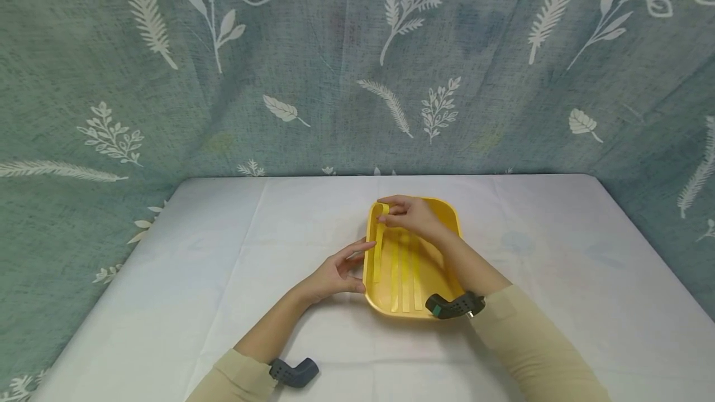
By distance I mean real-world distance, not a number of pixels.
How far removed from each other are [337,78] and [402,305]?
0.452 m

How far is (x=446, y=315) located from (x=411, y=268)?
5.41 inches

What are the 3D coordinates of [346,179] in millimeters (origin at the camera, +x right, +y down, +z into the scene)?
(-60, -56, 676)

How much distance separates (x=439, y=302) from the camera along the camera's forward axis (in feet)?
1.187

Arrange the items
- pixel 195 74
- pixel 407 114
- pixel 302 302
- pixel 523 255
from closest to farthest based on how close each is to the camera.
1. pixel 302 302
2. pixel 195 74
3. pixel 523 255
4. pixel 407 114

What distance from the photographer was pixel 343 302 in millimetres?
451

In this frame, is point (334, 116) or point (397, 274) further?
point (334, 116)

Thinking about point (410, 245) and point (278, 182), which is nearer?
point (410, 245)

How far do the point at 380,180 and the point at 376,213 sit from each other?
19.2 cm

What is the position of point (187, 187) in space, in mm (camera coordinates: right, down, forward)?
(-446, -34, 656)

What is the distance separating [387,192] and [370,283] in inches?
10.27

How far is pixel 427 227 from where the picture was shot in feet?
1.391

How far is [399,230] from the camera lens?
53.6cm

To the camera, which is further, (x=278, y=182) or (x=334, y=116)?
(x=278, y=182)

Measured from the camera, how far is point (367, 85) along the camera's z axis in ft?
1.624

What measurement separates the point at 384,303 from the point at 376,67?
44.7cm

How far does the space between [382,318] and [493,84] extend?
50.4 cm

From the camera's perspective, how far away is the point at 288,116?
0.567 metres

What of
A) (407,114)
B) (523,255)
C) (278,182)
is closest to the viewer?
(523,255)

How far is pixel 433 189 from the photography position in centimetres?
64.0

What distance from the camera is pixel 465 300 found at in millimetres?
357

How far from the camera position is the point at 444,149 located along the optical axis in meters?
0.623

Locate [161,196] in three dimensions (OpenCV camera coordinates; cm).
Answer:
(-47.7, -1.0, 61.5)
